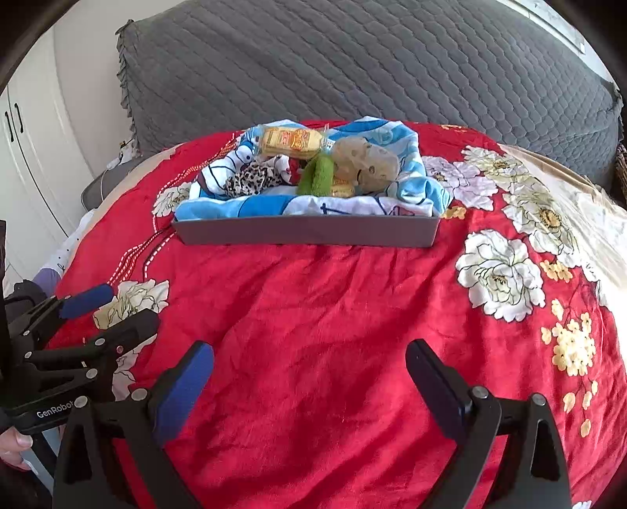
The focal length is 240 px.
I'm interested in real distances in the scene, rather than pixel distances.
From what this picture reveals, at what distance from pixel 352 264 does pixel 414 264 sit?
5.8cm

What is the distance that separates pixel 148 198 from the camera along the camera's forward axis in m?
0.350

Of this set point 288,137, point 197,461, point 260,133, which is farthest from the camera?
point 260,133

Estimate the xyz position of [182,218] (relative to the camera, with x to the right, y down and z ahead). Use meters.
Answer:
(-0.155, -0.066, 0.253)

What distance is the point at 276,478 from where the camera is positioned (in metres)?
0.109

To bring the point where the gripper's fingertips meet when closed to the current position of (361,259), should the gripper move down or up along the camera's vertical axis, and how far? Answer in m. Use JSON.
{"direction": "up", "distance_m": 0.049}

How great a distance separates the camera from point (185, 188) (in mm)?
362

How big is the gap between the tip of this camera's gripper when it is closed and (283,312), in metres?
0.061

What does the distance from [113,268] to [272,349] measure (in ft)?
0.925

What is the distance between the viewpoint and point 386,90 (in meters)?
0.477

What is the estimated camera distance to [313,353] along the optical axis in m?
0.167

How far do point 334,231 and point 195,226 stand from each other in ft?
0.525

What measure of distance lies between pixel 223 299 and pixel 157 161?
0.549 metres

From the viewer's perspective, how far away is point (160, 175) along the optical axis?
40.4 cm

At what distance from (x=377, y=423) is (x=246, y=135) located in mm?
433

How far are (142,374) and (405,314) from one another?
0.755 feet

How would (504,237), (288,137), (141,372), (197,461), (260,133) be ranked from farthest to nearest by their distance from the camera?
(260,133) → (288,137) → (504,237) → (141,372) → (197,461)

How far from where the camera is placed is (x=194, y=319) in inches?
8.04

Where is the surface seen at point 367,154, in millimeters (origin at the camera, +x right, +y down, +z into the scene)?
(56, -119, 214)

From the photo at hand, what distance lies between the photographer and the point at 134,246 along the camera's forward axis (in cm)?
28.4

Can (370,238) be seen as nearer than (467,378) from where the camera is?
No

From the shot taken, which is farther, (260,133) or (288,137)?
(260,133)

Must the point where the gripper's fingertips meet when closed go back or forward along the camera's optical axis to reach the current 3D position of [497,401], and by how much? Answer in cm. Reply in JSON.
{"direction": "back", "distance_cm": 7.2}

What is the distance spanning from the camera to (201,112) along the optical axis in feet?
1.810

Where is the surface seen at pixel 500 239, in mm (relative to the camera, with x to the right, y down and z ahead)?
(203, -36, 198)

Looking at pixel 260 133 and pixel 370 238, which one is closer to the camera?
pixel 370 238

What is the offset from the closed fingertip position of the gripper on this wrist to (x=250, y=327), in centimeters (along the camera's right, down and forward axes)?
(-4.7, 0.4, 4.7)
